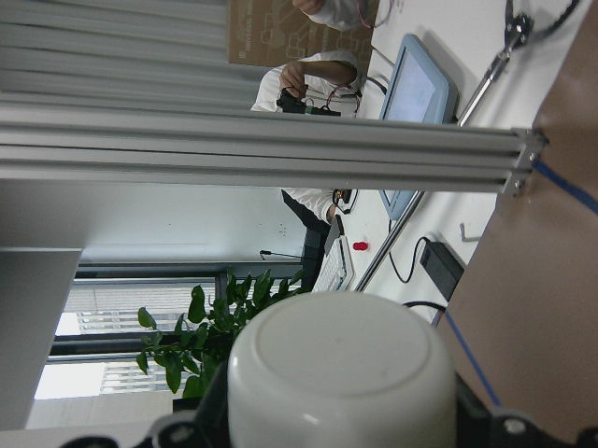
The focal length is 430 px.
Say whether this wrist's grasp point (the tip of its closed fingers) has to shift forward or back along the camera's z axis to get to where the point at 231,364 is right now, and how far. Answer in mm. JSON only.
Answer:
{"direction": "back", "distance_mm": 43}

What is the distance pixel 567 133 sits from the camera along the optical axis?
1.316ft

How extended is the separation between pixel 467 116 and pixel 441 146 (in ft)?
0.843

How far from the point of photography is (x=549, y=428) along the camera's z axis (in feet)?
1.382

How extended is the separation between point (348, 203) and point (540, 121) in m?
0.771

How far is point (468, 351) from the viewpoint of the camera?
0.549 meters

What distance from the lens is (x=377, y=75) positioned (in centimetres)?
102.2

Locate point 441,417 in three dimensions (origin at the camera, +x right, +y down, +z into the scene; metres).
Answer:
(0.035, 0.048, 0.107)

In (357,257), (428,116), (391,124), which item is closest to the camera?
(391,124)

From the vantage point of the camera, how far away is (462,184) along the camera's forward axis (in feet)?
1.432

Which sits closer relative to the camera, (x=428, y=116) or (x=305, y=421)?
(x=305, y=421)

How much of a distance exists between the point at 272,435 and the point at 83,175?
32.2cm

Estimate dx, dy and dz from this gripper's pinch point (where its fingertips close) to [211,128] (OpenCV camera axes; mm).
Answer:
(-84, -136, 194)

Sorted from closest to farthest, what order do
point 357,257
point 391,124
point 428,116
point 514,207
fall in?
point 391,124, point 514,207, point 428,116, point 357,257

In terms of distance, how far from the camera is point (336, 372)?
4.17 inches

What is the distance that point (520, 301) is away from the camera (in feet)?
1.514

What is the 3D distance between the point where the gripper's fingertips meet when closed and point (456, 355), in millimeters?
471

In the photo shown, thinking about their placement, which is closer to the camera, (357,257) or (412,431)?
(412,431)

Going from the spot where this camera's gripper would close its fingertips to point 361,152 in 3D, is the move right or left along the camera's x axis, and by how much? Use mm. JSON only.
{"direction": "right", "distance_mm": 42}

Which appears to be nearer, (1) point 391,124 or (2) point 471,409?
(2) point 471,409

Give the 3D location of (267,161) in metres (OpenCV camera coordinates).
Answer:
(-0.029, -0.054, 0.380)

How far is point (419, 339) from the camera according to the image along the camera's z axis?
0.388 ft

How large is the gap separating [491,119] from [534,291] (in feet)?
0.952

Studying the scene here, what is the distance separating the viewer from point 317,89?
4.531 feet

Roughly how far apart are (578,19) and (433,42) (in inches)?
12.82

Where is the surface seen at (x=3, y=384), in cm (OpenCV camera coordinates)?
(-182.4, 98.2, 264.2)

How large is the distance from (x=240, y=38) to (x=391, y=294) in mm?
2187
